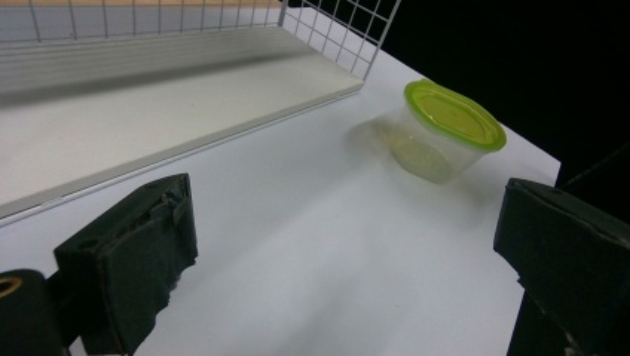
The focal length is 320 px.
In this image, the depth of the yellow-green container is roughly 269 millimetres.
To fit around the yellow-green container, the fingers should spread 83 millimetres.
